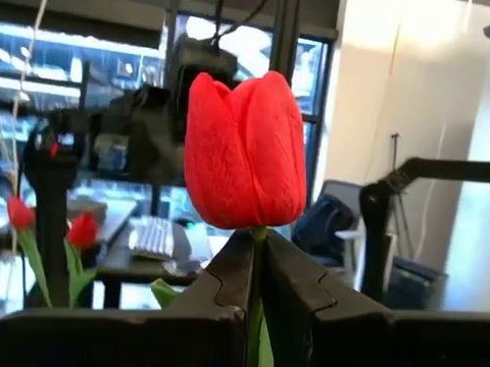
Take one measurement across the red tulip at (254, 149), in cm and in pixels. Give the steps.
Real span ≈ 3.5 cm
Edges: (183, 151), (303, 149)
Span in the image = sqrt((303 - 183)^2 + (151 - 149)^2) = 120 px
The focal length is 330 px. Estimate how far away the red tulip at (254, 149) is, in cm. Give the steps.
Depth = focal length * real span / span in the image = 330 * 3.5 / 120 = 9.6 cm
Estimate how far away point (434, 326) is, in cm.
3.5
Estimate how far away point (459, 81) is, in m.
2.892
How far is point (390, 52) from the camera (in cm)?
292.7
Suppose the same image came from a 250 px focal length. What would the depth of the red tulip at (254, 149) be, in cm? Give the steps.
Depth = focal length * real span / span in the image = 250 * 3.5 / 120 = 7.3 cm
